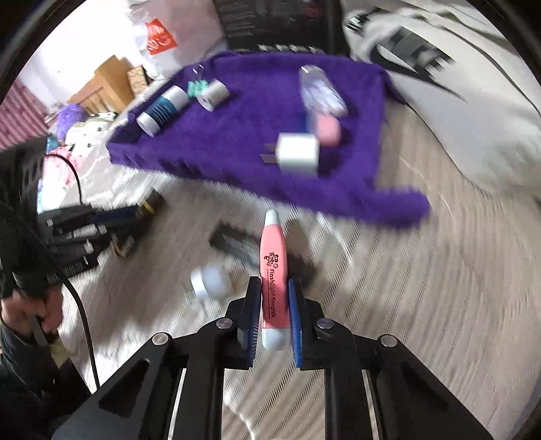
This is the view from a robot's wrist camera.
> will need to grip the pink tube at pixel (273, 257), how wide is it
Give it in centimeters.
The pink tube at pixel (273, 257): about 1.4 cm.
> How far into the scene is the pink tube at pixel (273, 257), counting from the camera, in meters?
Depth: 0.114 m.
